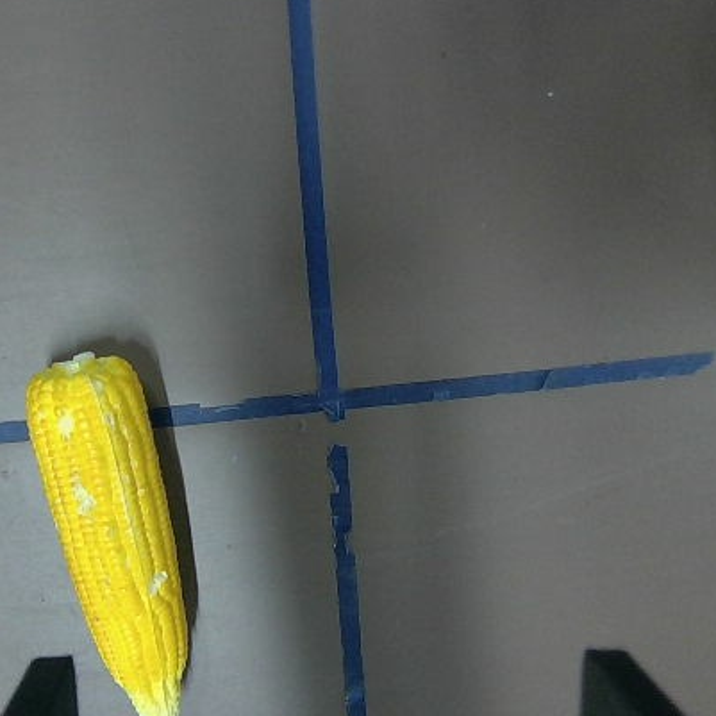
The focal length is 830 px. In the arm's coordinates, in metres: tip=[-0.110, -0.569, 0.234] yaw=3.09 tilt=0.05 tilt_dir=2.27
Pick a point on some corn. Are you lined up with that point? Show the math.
Corn: at (88, 425)
Going straight down, the gripper lands at: (269, 421)
Error right in the picture ≈ -0.077 m
Error up in the picture ≈ 0.011 m
Picture right, in the arm's axes = (cos(yaw), sin(yaw)) = (cos(3.09), sin(3.09)) = (-0.999, 0.052)
Picture up, in the arm's axes = (-sin(yaw), cos(yaw)) = (-0.052, -0.999)
Move = error right * picture right + error up * picture up = -0.077 * (-0.999, 0.052) + 0.011 * (-0.052, -0.999) = (0.076, -0.015) m
Goal = tip + move = (-0.110, -0.569) + (0.076, -0.015) = (-0.034, -0.584) m
Length of the move = sqrt(0.076^2 + (-0.015)^2) = 0.077 m
Lined up (within 0.02 m)? 0.077 >= 0.02, so no
